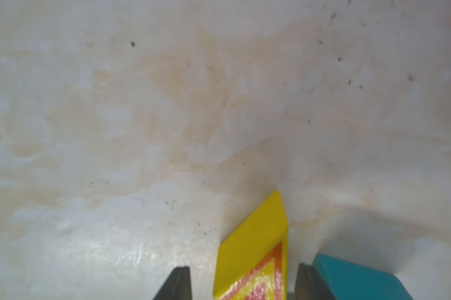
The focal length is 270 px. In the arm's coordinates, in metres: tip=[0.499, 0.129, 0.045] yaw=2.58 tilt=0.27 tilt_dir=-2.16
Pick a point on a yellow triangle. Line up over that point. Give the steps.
Yellow triangle: at (254, 238)
Where the gripper would land: (247, 261)
Error right in the picture ≈ 0.002 m
Error up in the picture ≈ 0.004 m
Picture right, in the arm's axes = (cos(yaw), sin(yaw)) = (cos(2.58), sin(2.58)) = (-0.846, 0.533)
Picture up, in the arm's axes = (-sin(yaw), cos(yaw)) = (-0.533, -0.846)
Move = error right * picture right + error up * picture up = 0.002 * (-0.846, 0.533) + 0.004 * (-0.533, -0.846) = (-0.004, -0.002) m
Target = tip + move = (0.499, 0.129) + (-0.004, -0.002) = (0.495, 0.127) m
Length of the move = sqrt((-0.004)^2 + (-0.002)^2) = 0.004 m
Lined up before the move (within 0.02 m)? 0.004 < 0.02, so yes
